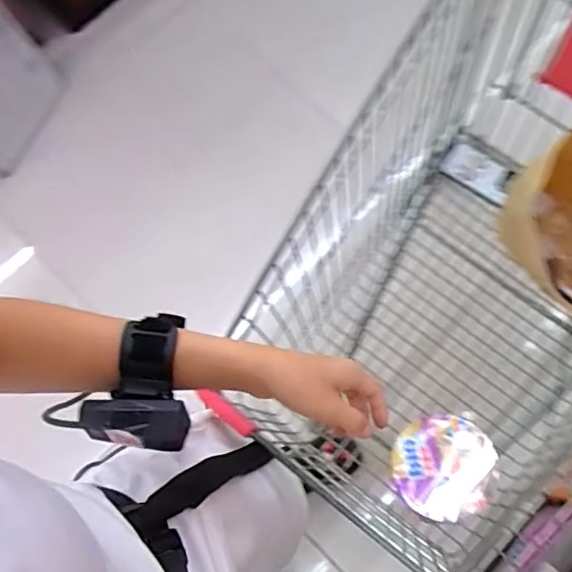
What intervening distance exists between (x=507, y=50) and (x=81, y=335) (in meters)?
0.772

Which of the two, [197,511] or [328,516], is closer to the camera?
[197,511]

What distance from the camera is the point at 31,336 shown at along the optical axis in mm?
385

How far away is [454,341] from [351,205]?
318 mm

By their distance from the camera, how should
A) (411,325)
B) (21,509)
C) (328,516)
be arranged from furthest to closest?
(328,516) > (411,325) > (21,509)

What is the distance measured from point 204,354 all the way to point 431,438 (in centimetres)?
43.6

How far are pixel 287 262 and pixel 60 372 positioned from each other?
0.993 feet

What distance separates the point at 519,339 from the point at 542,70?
16.42 inches

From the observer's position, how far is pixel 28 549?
222 millimetres

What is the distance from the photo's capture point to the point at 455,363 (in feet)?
2.889

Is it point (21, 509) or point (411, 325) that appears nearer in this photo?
point (21, 509)

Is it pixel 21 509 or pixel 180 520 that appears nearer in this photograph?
pixel 21 509

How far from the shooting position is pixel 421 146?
33.91 inches

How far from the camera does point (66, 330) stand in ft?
1.285

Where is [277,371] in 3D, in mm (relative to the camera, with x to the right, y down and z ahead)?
(-5, 66, 416)

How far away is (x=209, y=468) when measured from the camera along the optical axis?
487 mm

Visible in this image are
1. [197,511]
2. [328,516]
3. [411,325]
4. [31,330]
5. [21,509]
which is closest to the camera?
[21,509]

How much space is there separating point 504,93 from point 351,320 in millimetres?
450

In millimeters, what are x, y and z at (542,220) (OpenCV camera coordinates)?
(440, -110, 907)

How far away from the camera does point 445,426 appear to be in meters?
0.733

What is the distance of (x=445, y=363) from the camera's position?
2.894 feet

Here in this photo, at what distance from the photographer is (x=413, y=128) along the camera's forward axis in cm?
79.2

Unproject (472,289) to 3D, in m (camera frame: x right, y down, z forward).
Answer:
(0.330, 0.008, 0.937)
